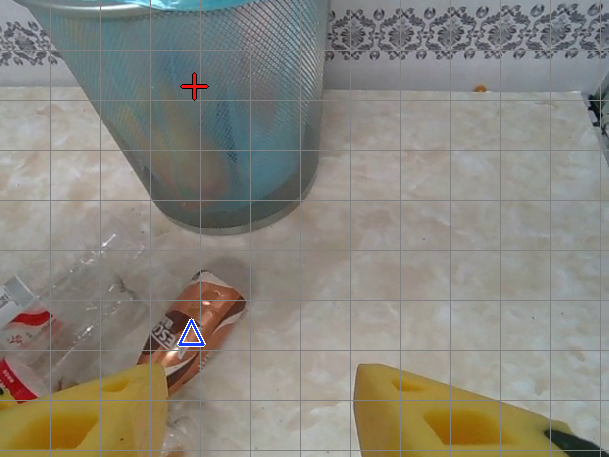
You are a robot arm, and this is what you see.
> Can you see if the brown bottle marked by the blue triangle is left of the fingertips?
Yes
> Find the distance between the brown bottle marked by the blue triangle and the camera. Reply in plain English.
36.4 cm or so.
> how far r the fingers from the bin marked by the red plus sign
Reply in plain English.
Close to 25.3 cm.
